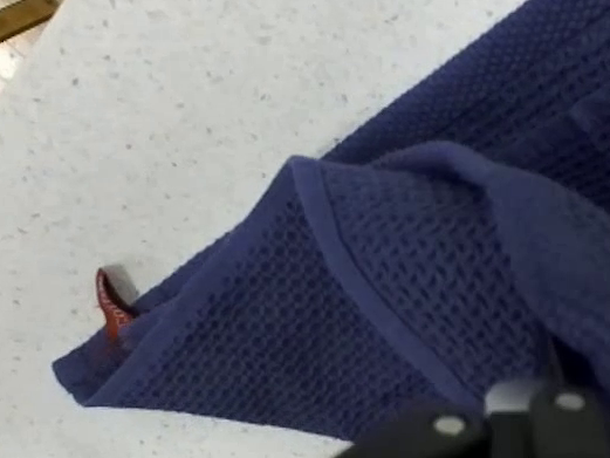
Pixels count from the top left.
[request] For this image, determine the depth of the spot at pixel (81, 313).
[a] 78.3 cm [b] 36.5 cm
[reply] b
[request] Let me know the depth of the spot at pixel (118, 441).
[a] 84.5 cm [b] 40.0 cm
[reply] b
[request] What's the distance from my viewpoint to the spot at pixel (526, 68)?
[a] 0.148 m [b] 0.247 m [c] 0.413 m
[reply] b
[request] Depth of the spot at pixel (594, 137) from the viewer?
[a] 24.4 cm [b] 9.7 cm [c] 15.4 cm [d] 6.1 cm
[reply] a
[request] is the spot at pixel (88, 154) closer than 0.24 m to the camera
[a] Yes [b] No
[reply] b
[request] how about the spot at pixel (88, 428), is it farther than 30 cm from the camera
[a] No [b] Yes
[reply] b
